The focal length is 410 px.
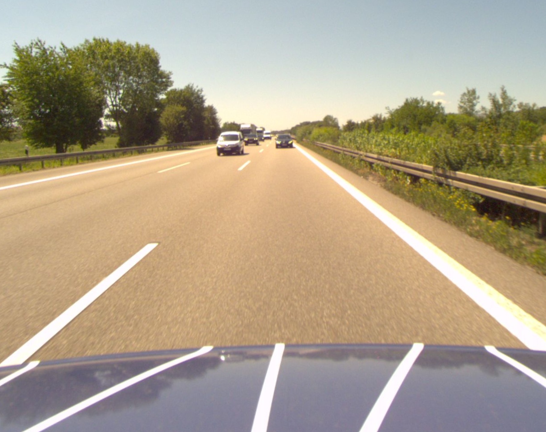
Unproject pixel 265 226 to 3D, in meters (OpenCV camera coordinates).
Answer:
(-0.12, 0.15, 7.44)

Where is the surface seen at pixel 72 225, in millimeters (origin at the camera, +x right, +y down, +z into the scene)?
(-3893, 136, 8191)

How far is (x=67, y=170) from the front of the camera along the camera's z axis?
21.5 metres

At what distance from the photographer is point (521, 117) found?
144 ft

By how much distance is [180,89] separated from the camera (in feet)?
244

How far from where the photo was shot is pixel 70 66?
35737mm

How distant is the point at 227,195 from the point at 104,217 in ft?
10.7

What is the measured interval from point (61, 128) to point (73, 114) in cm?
143

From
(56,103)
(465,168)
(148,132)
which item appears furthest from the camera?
(148,132)

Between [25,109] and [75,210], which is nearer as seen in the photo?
[75,210]

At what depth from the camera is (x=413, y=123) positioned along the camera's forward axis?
7603cm

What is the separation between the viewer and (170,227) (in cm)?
766

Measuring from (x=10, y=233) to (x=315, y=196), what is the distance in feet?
21.5

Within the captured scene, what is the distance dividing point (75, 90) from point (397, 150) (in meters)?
31.4

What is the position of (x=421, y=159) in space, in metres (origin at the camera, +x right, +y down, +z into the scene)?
(3.70, -1.44, 10.06)

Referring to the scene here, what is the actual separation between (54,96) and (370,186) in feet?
107

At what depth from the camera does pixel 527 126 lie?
43174 mm

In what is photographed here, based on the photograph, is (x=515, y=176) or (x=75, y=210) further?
(x=75, y=210)

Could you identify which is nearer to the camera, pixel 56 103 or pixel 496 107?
pixel 56 103

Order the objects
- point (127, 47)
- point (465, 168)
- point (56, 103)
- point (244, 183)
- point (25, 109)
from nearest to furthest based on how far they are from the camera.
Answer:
point (465, 168), point (244, 183), point (25, 109), point (56, 103), point (127, 47)

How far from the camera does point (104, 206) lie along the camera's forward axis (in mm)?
10248

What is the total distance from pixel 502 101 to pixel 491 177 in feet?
159

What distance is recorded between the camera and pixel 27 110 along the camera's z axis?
3166cm
